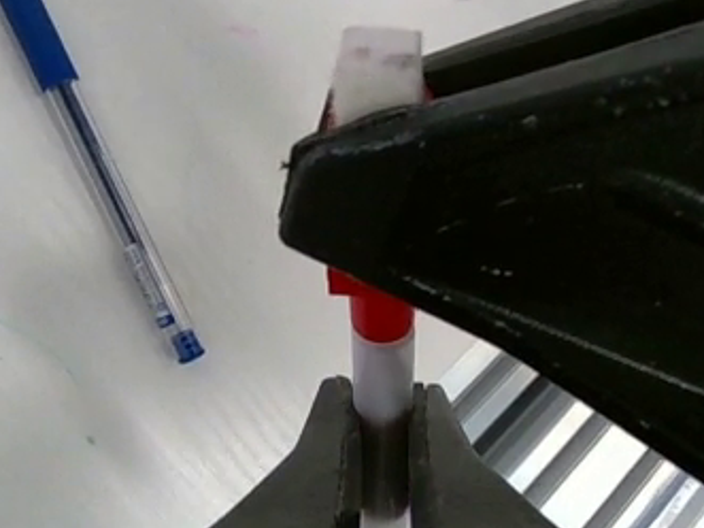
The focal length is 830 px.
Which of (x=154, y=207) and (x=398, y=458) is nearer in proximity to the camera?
(x=398, y=458)

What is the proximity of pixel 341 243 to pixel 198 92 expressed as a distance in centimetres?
17.5

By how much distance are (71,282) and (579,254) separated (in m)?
0.181

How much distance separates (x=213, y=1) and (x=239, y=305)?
93 mm

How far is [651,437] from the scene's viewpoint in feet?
0.292

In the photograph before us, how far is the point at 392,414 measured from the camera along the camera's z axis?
0.117 m

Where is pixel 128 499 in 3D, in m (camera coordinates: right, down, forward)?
(-0.063, 0.066, 0.236)

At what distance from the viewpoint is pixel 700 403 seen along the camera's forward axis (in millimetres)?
88

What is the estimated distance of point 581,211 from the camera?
0.080m

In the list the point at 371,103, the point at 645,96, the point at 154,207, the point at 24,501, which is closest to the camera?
the point at 645,96

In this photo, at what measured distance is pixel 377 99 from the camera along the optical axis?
0.093 meters

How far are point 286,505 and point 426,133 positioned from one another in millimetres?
41

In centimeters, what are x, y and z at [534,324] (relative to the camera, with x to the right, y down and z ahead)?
(2.0, 0.7, 9.0)

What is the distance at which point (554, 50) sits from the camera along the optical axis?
9.2 centimetres

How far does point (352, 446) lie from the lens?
0.351ft

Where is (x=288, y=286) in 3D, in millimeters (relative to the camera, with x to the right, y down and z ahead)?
(-20, 7, 260)

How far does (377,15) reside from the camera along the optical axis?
0.280 m

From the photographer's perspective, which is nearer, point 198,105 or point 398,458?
point 398,458

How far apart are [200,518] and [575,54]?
0.194 metres

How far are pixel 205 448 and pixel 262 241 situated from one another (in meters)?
0.064

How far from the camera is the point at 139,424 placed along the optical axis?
0.783 feet

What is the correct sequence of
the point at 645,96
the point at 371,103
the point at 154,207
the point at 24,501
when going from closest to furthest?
the point at 645,96, the point at 371,103, the point at 24,501, the point at 154,207

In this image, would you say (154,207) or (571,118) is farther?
(154,207)
